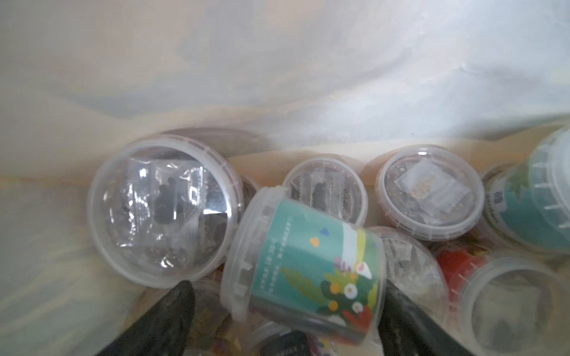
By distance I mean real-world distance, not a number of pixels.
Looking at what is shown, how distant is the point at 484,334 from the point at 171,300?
0.601ft

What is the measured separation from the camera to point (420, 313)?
0.234ft

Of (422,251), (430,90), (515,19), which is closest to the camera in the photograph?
(515,19)

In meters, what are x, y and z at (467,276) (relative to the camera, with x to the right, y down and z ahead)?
(0.118, 0.060, 0.128)

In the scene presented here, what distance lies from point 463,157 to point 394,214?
65mm

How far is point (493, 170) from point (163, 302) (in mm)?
200

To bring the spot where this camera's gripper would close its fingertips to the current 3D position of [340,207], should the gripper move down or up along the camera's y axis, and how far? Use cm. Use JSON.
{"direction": "up", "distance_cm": 2.9}

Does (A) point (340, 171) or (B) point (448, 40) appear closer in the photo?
(B) point (448, 40)

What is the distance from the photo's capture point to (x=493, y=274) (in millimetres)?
123

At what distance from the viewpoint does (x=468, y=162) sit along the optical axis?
5.71 inches

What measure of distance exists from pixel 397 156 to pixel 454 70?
2.52 inches

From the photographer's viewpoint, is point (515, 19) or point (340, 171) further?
point (340, 171)

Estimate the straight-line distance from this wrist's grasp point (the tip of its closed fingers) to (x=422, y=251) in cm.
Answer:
10.5

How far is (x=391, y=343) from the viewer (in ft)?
0.27

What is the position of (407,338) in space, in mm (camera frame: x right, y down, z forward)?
(45, 54, 72)

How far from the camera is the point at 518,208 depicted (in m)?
0.11

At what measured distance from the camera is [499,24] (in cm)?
7.5

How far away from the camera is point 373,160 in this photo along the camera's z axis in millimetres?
160

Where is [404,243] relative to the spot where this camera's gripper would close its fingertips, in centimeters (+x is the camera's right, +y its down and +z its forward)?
(8.5, -0.7, 4.6)

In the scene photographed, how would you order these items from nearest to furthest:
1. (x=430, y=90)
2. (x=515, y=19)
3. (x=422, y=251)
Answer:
(x=515, y=19)
(x=430, y=90)
(x=422, y=251)

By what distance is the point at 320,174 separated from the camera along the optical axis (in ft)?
0.52

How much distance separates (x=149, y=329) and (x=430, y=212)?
16.5 cm

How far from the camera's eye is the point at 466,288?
0.13 metres

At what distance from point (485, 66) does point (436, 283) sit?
12.1cm

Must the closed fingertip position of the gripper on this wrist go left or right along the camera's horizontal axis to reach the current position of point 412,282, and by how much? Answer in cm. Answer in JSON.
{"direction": "right", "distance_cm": 8.8}

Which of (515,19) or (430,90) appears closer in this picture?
(515,19)

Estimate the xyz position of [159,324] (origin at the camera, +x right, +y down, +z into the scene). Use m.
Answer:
(-0.044, 0.048, 0.070)
